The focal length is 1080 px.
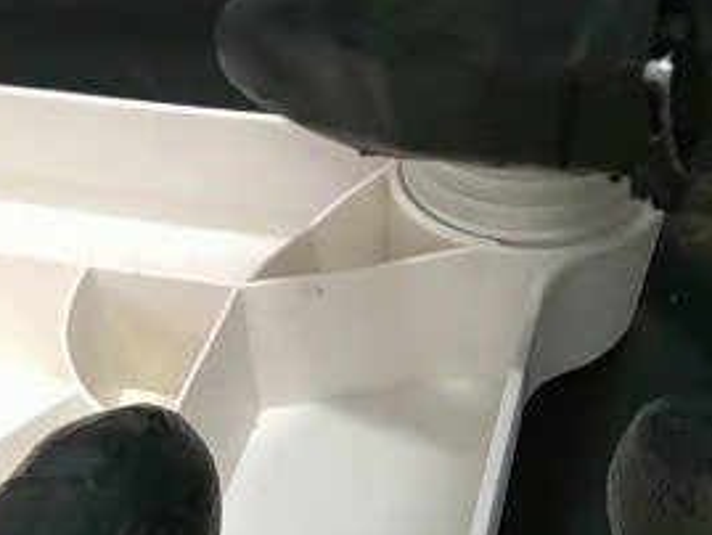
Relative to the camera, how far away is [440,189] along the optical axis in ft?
0.71

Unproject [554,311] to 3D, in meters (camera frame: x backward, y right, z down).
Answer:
(-0.217, 0.039, 0.009)

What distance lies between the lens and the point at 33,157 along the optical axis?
0.823ft

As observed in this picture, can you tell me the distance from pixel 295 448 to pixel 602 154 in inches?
3.56

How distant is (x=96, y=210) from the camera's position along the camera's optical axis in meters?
0.25

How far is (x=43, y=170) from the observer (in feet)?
0.82

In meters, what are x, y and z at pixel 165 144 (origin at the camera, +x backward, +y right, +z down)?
(-0.241, -0.042, -0.027)

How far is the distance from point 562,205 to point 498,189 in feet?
0.04

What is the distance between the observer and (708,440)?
0.09 metres

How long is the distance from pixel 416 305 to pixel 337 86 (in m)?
0.06

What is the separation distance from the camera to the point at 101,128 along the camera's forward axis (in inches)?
9.54

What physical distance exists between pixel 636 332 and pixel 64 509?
0.618ft

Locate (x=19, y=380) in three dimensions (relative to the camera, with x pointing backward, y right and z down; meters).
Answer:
(-0.226, -0.072, 0.024)

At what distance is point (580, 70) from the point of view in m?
0.15

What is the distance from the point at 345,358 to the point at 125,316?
0.04 m

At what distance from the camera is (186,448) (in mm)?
92

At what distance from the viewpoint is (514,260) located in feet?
0.70
